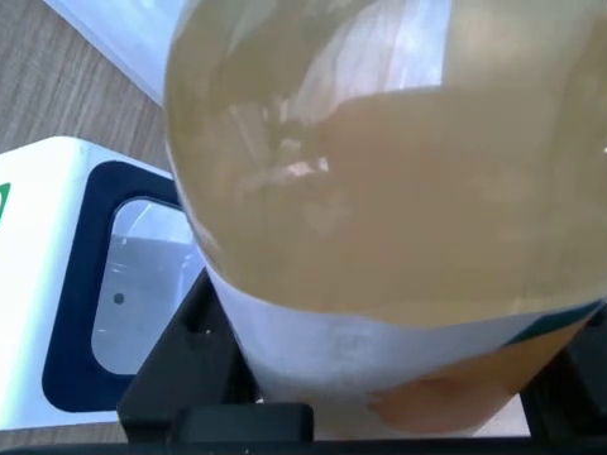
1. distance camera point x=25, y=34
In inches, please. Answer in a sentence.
From the viewpoint of this photo, point x=25, y=34 is 7.7 inches away.
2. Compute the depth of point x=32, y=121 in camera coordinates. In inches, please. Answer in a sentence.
The camera is separated from point x=32, y=121 by 7.5 inches.
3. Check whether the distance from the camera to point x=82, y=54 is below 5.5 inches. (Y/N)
N
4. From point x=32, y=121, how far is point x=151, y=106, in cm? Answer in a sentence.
Measured point to point, point x=32, y=121 and point x=151, y=106 are 6.9 centimeters apart.
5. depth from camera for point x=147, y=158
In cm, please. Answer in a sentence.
Seen from the camera, point x=147, y=158 lies at a depth of 23.7 centimeters.
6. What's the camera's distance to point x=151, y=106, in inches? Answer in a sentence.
Point x=151, y=106 is at a depth of 9.7 inches.
